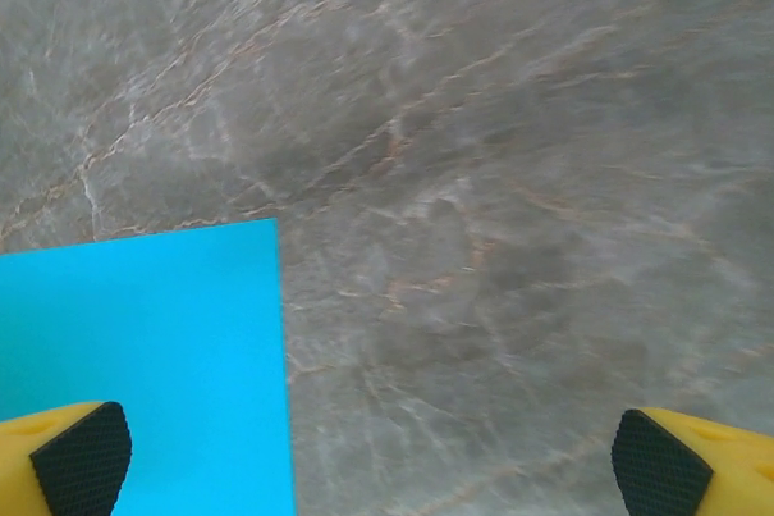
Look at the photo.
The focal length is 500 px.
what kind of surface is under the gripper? It's a grey marble-look surface with white and tan veins.
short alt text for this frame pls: Open gripper over blue sheet on grey marbled surface
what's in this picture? A plain bright blue sheet lies at the lower left of a grey marble-look surface, with two yellow gripper fingers with black pads poking in at the bottom corners.
How far forward is the sheet located at x=120, y=333, measured from the fingertips along where the gripper points? Use m. Return JSON. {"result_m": 0.097}
How much left-right adjustment before the fingers are lined up with the sheet located at x=120, y=333? Use m. Return JSON. Positive means right. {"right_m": -0.102}
